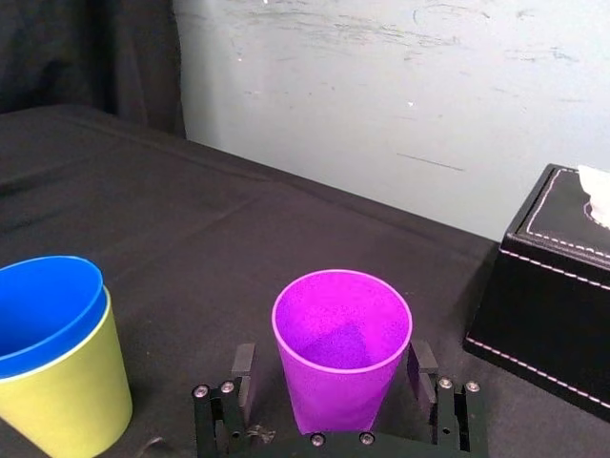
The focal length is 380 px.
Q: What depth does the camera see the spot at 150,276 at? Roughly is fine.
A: 0.32 m
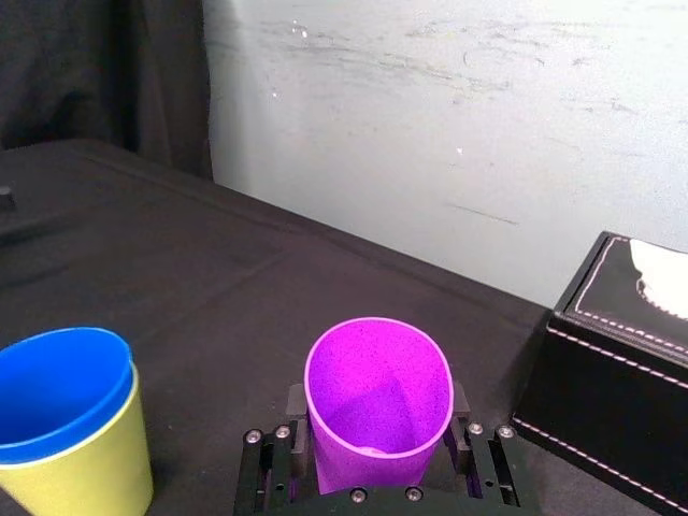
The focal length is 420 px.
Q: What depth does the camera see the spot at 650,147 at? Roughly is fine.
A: 0.49 m
